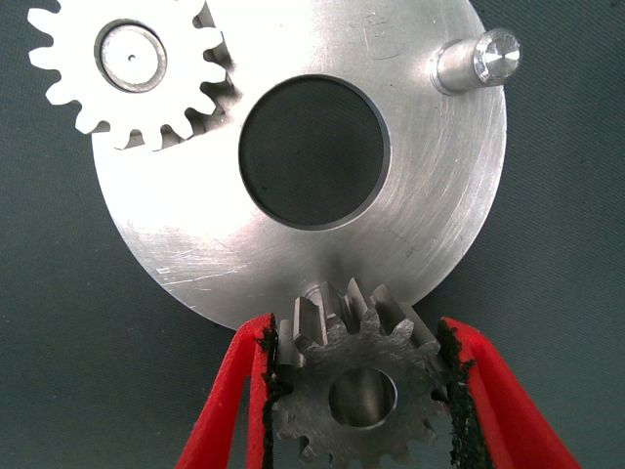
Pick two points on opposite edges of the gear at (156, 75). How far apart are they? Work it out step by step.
Real span ≈ 3.7 cm
Edge pixels: (61, 75), (226, 75)
Span in pixels = 226 − 61 = 165 px
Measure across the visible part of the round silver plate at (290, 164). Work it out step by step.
Real span ≈ 13.7 cm
Edge pixels: (97, 164), (501, 164)
Span in pixels = 501 − 97 = 404 px
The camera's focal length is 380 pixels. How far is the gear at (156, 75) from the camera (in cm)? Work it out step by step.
Distance = focal length × real span / span in pixels = 380 × 3.7 / 165 = 8.5 cm
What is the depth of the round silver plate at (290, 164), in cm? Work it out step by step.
Distance = focal length × real span / span in pixels = 380 × 13.7 / 404 = 12.9 cm
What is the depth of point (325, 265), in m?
0.14
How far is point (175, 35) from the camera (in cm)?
8.9
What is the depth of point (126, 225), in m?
0.12
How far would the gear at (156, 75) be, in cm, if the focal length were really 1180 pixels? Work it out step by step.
Distance = focal length × real span / span in pixels = 1180 × 3.7 / 165 = 26.5 cm
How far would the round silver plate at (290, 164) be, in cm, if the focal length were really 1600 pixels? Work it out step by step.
Distance = focal length × real span / span in pixels = 1600 × 13.7 / 404 = 54.3 cm
